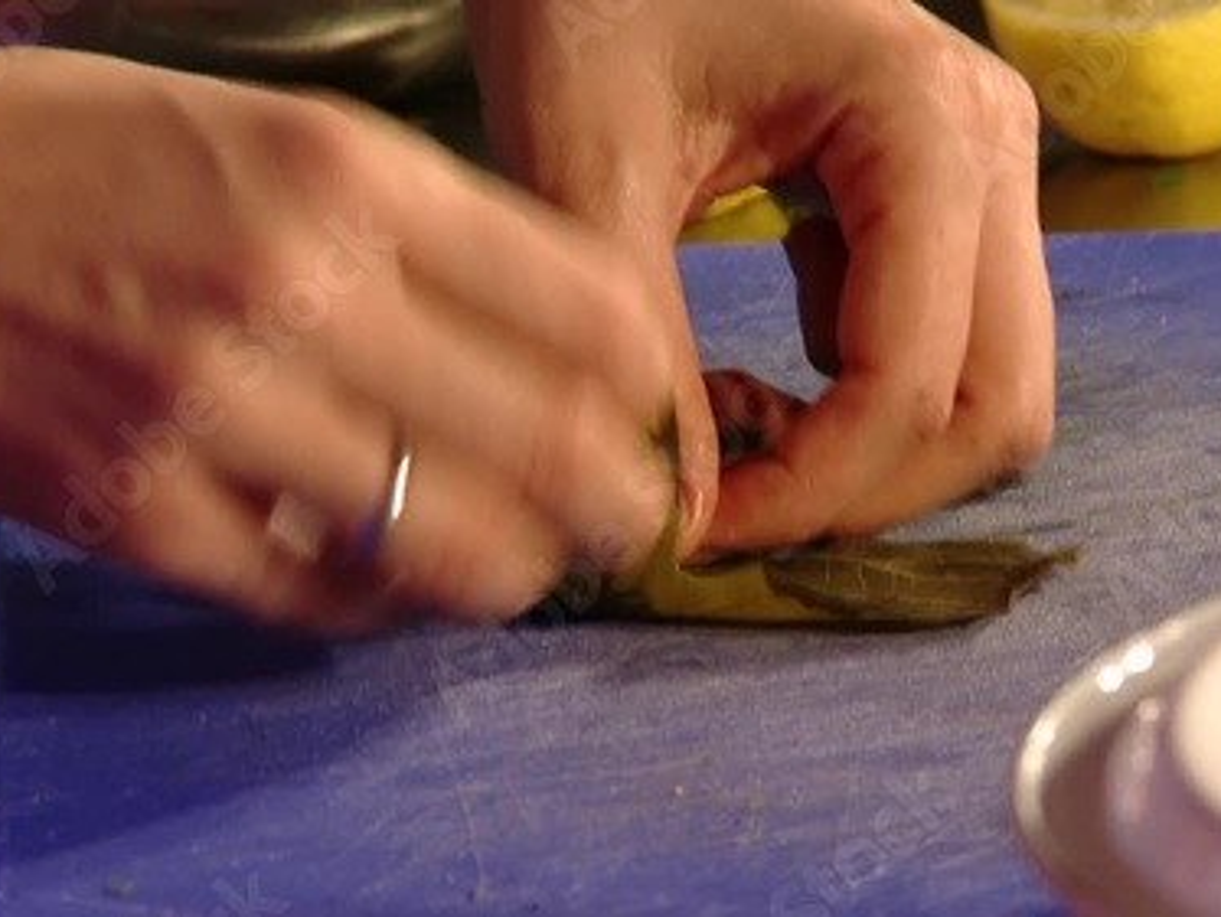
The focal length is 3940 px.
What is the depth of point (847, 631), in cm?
69.5
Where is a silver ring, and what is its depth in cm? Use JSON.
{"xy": [383, 510], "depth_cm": 58.4}
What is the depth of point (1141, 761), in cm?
50.0
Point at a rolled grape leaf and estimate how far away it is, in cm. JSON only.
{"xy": [827, 582], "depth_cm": 70.1}
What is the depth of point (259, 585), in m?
0.595
